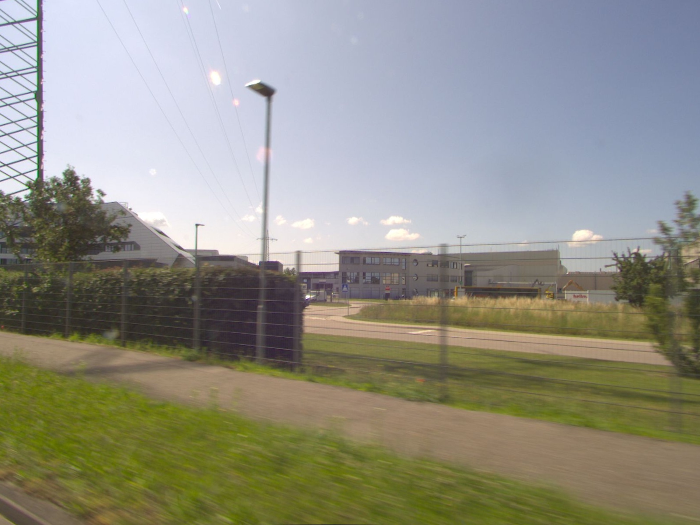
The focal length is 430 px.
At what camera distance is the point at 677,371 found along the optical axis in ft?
41.8

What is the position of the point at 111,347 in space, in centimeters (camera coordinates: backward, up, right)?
(-904, -178, -520)

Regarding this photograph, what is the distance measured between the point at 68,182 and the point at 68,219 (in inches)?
53.5

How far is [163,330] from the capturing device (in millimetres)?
9780

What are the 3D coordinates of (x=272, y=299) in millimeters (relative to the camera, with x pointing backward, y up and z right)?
(-9874, -827, -1813)

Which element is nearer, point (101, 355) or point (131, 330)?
point (101, 355)

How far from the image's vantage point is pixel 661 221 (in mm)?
11812

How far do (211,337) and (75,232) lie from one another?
31.5 ft

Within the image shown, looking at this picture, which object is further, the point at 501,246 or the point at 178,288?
the point at 178,288

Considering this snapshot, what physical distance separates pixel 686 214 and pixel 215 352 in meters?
12.7

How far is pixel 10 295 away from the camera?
1279cm

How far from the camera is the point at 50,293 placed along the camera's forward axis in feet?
39.5

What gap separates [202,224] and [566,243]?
921 inches

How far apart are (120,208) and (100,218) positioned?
159 cm

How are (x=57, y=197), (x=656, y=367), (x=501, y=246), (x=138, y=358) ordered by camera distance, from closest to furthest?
(x=501, y=246)
(x=138, y=358)
(x=656, y=367)
(x=57, y=197)

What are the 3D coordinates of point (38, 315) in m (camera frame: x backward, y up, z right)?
(-12.93, -1.58, -9.77)

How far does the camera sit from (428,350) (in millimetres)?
15897

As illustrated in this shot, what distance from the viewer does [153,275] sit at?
10.1 metres

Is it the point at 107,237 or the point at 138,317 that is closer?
the point at 138,317

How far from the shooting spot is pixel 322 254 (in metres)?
7.05

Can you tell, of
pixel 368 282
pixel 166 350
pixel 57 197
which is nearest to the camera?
pixel 368 282

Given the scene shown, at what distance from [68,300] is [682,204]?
1671cm

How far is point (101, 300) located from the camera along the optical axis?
1103 centimetres
